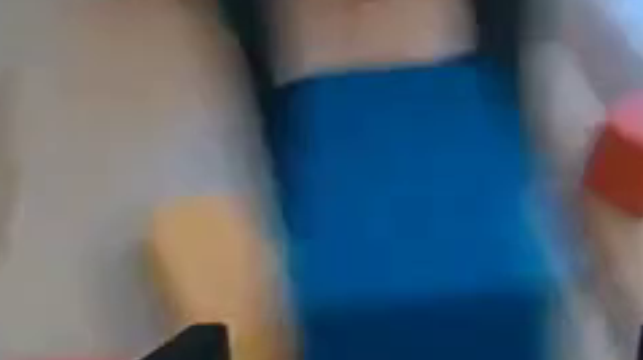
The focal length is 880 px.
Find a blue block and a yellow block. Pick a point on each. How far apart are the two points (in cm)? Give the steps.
Blue block: pixel (421, 278), depth ≈ 8.8 cm
Yellow block: pixel (213, 259), depth ≈ 25.3 cm
Gap in the image plane ≈ 5.0 cm
Depth gap = 25.3 − 8.8 = 16.5 cm
Straight-line distance = √(gap in the image plane² + depth gap²) = √(5.0² + 16.5²) = 17.2 cm
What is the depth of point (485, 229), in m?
0.092
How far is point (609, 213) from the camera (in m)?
0.315
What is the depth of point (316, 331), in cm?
8.9
